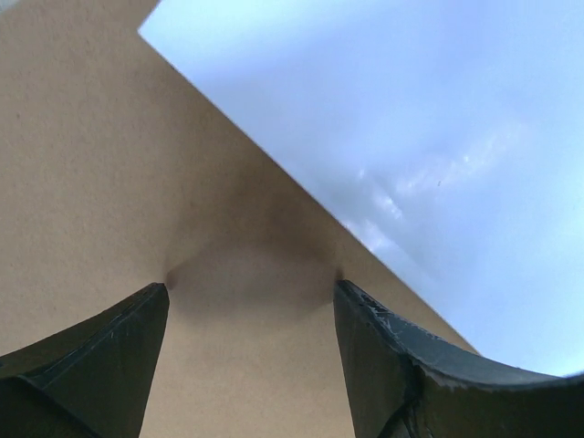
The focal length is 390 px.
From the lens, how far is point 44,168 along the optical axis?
0.132m

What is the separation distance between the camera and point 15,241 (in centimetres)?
14.5

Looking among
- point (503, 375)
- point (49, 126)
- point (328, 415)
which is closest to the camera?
point (503, 375)

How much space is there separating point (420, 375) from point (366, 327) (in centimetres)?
3.4

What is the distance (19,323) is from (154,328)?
8.1 centimetres

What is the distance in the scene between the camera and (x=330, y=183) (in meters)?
0.124

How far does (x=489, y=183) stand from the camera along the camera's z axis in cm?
11.9

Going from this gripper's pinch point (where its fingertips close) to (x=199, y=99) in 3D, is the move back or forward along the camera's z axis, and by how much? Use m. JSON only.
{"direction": "back", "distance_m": 0.024}

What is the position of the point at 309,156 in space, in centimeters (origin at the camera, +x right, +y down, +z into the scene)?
(0.5, -1.9, 12.1)

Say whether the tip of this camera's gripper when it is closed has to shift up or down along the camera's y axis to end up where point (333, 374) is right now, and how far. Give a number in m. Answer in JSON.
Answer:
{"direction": "down", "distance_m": 0.042}

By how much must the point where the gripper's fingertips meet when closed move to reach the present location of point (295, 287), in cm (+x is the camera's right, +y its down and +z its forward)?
(1.7, 0.1, 0.7)

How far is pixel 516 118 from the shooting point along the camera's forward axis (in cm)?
11.2

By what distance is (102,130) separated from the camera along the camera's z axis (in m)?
0.127

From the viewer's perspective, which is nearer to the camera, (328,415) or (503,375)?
(503,375)

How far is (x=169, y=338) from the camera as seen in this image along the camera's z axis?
165 millimetres

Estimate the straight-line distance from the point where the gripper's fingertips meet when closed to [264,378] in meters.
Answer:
0.053

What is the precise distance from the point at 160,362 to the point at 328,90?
13.6cm

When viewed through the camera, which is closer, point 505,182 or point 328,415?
point 505,182

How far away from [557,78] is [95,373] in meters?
0.138

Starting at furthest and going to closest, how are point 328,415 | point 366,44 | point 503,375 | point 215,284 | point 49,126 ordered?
point 328,415, point 215,284, point 49,126, point 366,44, point 503,375

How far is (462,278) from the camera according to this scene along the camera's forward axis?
5.37 inches

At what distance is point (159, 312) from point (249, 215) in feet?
0.151

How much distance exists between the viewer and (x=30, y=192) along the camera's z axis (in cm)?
13.6

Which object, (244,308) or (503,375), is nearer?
(503,375)

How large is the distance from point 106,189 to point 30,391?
0.089 metres

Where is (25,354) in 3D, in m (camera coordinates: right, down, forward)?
(-0.055, 0.028, 0.077)

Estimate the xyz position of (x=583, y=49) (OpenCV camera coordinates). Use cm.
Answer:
(7.7, -4.5, 10.8)
